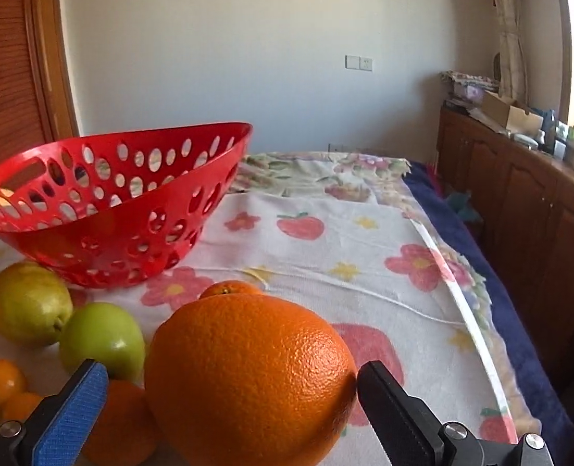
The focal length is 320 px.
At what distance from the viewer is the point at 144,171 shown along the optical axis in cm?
32.9

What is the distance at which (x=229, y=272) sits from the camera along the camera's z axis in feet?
0.823

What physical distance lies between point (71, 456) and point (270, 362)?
7.0 cm

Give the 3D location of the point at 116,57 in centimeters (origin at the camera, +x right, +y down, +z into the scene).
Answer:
(-105.4, -122.5, 168.8)

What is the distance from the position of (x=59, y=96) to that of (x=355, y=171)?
1.951m

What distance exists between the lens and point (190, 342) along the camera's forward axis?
101mm

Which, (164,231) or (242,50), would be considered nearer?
(164,231)

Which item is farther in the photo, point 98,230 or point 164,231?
point 164,231

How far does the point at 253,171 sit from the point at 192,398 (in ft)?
3.797

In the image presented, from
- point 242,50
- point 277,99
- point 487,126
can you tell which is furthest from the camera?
point 277,99

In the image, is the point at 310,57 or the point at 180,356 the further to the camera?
the point at 310,57

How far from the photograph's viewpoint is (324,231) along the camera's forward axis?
31.2cm

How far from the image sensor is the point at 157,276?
24.1cm

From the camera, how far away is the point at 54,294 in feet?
0.517

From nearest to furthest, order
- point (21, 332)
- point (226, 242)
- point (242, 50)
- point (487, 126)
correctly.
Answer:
point (21, 332)
point (226, 242)
point (487, 126)
point (242, 50)

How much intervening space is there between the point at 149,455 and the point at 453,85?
2176 mm

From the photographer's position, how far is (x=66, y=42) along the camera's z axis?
1.569 m

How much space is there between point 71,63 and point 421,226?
2429mm

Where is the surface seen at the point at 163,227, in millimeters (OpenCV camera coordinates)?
(-73, -4, 181)

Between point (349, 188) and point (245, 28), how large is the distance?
1.296 m

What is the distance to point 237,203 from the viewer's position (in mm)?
349

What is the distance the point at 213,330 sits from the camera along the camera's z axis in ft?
0.337

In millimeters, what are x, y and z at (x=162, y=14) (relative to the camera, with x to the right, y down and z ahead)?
(-688, -1409, 1562)
